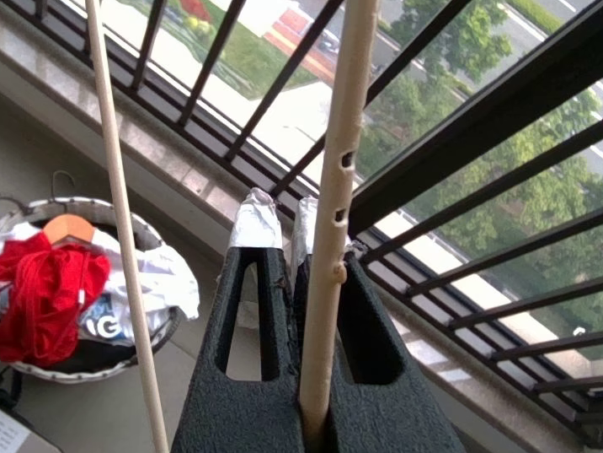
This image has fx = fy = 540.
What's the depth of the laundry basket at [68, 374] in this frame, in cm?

Roughly 90.5 cm.

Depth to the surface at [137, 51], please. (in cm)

It's about 111.7 cm away.

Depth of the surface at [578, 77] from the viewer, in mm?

720 mm or so.

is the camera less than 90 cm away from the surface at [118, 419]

No.

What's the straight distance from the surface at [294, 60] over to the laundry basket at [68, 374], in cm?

roughly 65.1 cm

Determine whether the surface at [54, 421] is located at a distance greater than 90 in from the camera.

No.

